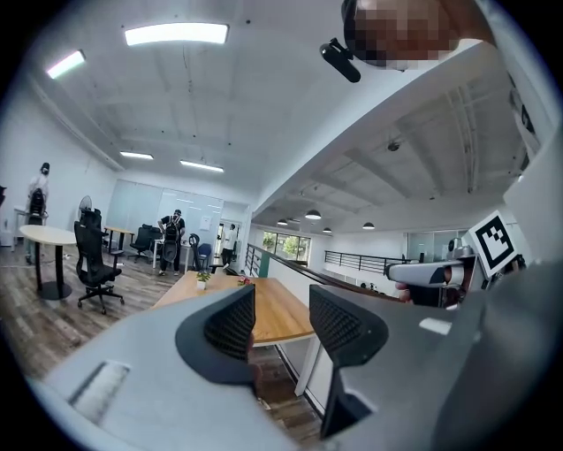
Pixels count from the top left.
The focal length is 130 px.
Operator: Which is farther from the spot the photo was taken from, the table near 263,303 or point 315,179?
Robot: point 315,179
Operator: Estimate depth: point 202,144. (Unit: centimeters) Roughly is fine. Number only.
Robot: 321
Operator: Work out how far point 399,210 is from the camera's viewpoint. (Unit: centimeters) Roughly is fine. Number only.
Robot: 455
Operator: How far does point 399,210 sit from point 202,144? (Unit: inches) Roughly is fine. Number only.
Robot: 304
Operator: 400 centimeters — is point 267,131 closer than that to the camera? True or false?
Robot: True
